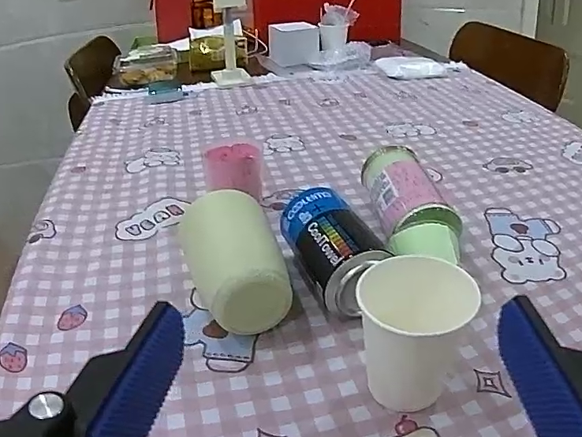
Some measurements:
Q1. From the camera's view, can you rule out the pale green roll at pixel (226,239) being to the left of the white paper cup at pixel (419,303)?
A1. No

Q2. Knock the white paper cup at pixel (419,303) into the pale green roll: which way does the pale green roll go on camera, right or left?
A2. Left

